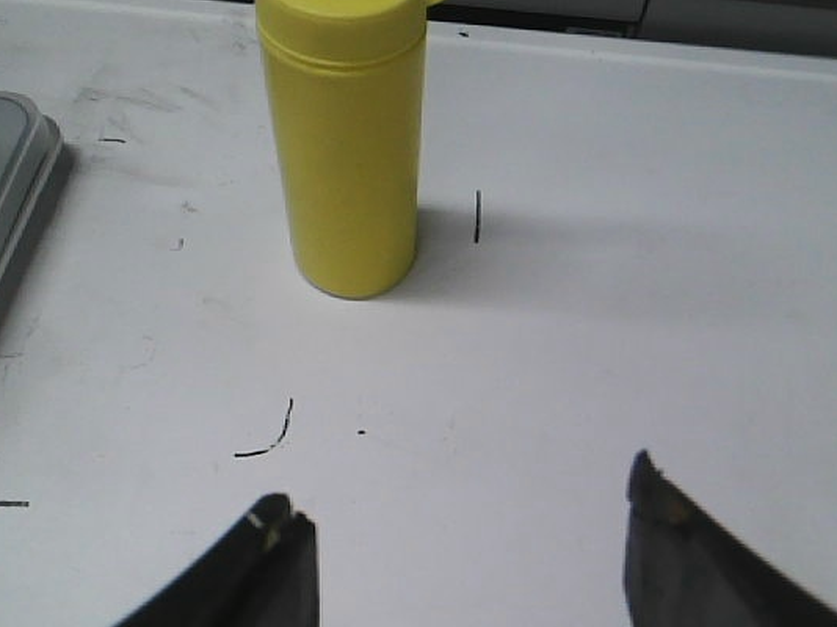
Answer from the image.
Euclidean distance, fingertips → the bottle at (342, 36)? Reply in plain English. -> The distance from the fingertips to the bottle at (342, 36) is 20.2 centimetres.
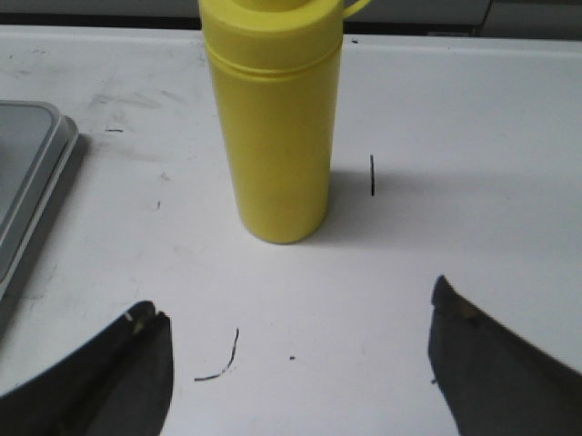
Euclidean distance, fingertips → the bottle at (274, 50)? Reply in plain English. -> The distance from the fingertips to the bottle at (274, 50) is 11.3 centimetres.
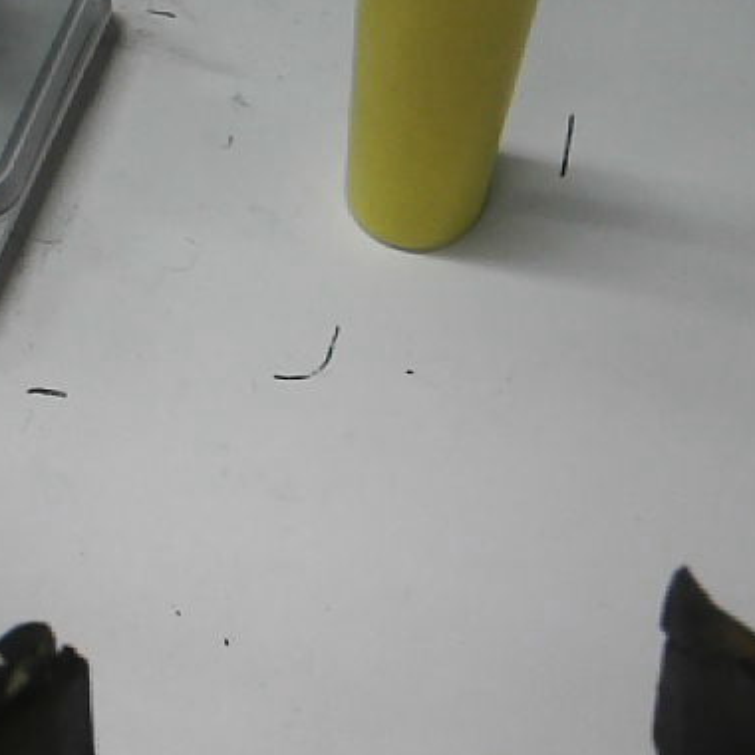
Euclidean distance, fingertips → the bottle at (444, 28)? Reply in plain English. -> The distance from the fingertips to the bottle at (444, 28) is 27.4 centimetres.
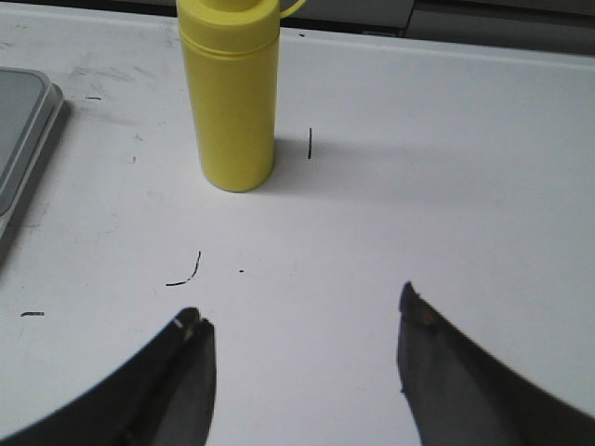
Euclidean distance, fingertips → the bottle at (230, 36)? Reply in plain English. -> The distance from the fingertips to the bottle at (230, 36) is 20.2 centimetres.
